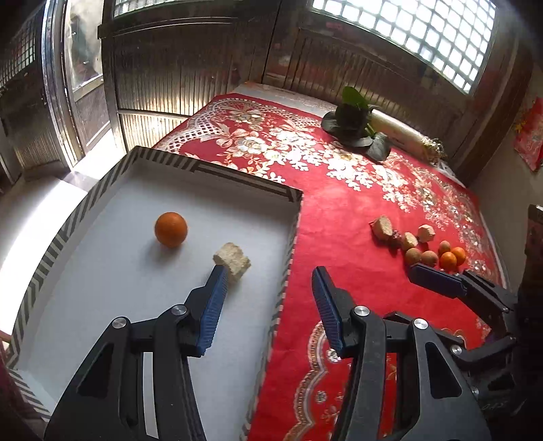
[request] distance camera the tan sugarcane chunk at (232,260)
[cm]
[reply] Approx. 16.6 centimetres.
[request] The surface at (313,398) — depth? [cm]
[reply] Approx. 12.9 centimetres.
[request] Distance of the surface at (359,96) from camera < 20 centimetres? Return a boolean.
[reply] False
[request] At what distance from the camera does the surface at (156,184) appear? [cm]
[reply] Approx. 23.2 centimetres.
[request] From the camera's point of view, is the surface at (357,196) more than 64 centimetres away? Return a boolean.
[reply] False
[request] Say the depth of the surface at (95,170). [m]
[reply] Approx. 1.210 metres.
